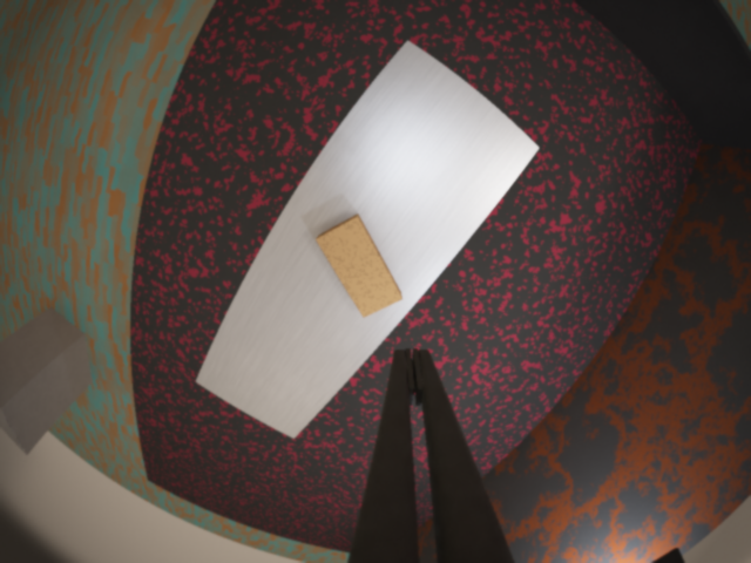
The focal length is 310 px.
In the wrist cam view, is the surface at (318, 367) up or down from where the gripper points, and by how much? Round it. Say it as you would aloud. Down twenty-six centimetres.
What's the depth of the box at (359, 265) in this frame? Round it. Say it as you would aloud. Forty-one centimetres.
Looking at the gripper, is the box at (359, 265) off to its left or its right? Left.
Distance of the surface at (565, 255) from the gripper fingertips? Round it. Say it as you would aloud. Forty-three centimetres.
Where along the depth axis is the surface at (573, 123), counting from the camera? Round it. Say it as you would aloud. Thirty-five centimetres.
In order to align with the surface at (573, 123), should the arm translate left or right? Right.
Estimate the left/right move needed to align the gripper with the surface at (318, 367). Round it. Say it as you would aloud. Left twelve centimetres.
